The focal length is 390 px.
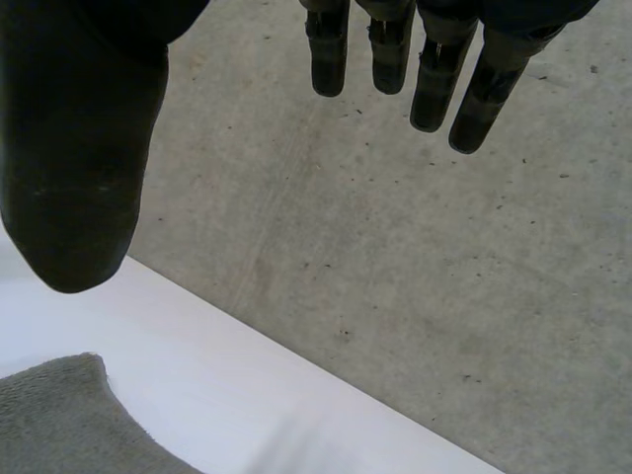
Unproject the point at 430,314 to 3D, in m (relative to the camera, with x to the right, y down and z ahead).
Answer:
(0.188, 0.129, 0.623)

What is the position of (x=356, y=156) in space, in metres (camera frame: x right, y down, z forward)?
(0.074, -0.128, 0.647)

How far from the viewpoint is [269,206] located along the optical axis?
69.7cm

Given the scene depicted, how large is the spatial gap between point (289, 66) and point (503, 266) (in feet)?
1.578

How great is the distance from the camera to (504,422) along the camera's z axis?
598 millimetres

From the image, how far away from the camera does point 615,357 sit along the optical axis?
1.806 ft

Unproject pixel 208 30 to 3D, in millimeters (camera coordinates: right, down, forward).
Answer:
(-193, -379, 719)

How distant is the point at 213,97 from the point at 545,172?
0.572 m

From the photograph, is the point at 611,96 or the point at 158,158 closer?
the point at 611,96

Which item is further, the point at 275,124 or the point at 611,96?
the point at 275,124

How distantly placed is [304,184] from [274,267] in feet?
0.517

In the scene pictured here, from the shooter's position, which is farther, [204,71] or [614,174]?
[204,71]

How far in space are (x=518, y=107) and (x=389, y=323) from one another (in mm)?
388

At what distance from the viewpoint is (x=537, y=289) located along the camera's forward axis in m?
0.576

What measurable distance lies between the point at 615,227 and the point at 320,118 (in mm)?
471

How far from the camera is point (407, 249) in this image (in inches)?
24.78

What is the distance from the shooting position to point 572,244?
1.840ft

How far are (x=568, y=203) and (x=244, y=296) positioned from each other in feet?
1.791

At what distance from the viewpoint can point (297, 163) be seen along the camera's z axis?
678 mm

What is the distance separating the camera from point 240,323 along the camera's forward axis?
0.713 meters

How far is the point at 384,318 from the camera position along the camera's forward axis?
0.645m
